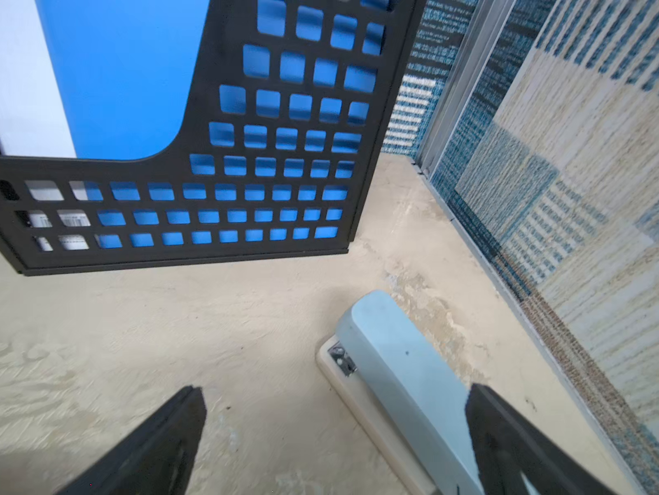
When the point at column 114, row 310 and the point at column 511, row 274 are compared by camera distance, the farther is the point at column 511, row 274.
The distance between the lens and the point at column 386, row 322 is 6.4 inches.
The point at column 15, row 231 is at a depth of 7.3 inches.
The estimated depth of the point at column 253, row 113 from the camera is 6.9 inches.
